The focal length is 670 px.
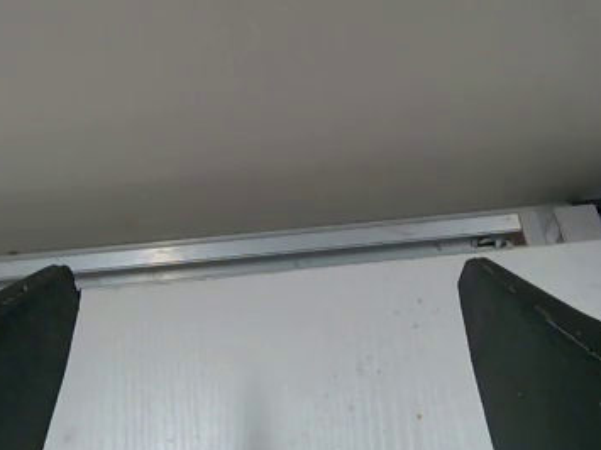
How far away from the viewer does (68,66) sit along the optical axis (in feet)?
0.878

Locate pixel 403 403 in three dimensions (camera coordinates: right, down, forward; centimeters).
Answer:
(4.2, 7.3, 28.0)

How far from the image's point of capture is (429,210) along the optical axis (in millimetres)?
378

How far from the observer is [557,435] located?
98 millimetres

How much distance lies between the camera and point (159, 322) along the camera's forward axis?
30.2 cm

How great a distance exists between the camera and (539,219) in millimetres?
326

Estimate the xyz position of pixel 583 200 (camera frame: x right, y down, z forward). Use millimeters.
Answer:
(151, -13, 358)

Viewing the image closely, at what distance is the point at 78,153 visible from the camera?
31.4 cm

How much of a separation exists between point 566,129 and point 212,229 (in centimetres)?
19.4

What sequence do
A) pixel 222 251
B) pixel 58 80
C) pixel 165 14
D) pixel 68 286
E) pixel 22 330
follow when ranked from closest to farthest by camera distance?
pixel 22 330 → pixel 68 286 → pixel 165 14 → pixel 58 80 → pixel 222 251

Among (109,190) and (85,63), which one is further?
(109,190)

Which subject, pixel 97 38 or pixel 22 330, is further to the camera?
pixel 97 38

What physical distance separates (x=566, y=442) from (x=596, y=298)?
0.725ft

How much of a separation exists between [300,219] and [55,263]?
0.132m

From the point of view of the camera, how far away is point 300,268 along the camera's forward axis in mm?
327

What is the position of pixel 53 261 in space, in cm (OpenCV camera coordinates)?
(-12.0, 1.7, 32.3)

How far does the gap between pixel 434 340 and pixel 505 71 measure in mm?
123

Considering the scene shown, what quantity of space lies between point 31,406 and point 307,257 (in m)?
0.214

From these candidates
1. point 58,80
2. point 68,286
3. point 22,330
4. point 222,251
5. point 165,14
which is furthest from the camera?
point 222,251

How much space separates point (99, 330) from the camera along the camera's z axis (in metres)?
0.299

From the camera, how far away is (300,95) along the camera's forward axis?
295mm

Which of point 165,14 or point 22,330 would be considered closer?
point 22,330

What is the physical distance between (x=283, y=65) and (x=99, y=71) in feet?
0.251
